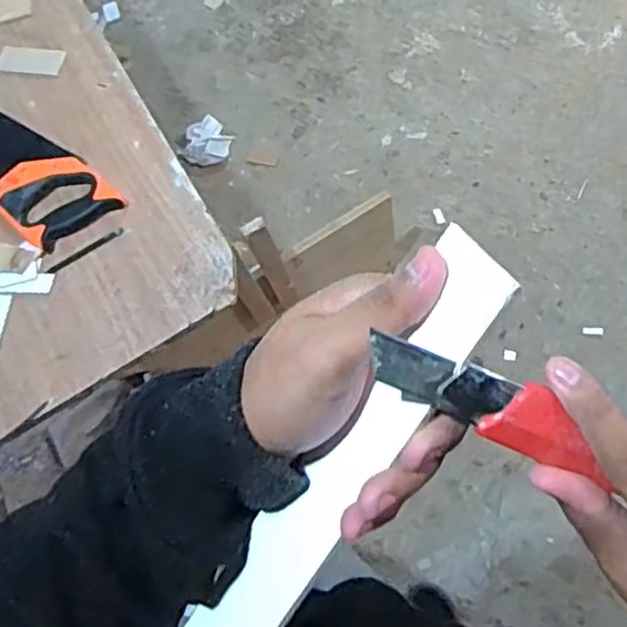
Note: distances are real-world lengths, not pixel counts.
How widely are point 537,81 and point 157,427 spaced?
1.73m

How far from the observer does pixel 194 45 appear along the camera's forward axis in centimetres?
196.7

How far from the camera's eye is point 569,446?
267 millimetres

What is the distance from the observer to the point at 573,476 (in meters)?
0.27

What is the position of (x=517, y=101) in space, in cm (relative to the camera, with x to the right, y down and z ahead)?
(54.8, -56.7, 176.1)

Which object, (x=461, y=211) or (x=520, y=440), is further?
(x=461, y=211)

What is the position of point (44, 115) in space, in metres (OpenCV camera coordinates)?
(-0.374, -0.284, 1.007)

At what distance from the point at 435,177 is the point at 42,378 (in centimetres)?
111.7

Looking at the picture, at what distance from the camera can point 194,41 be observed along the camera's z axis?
197.3 centimetres

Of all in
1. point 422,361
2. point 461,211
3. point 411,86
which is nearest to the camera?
point 422,361

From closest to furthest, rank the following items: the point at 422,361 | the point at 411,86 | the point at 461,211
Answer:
the point at 422,361 → the point at 461,211 → the point at 411,86

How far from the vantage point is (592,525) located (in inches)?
10.67

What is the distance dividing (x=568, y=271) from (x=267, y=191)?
0.76m

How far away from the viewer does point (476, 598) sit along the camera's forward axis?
1428 mm

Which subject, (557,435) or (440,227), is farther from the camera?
(440,227)

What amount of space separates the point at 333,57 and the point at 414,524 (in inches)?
47.51

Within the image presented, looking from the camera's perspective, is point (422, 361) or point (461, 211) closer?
point (422, 361)

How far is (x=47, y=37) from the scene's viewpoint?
1.05 meters

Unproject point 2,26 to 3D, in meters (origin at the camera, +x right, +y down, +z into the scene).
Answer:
(-0.469, -0.442, 1.072)

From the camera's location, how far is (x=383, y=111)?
5.910 feet

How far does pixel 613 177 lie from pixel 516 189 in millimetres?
242

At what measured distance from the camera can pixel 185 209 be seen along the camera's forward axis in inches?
36.09

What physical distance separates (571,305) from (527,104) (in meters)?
0.57
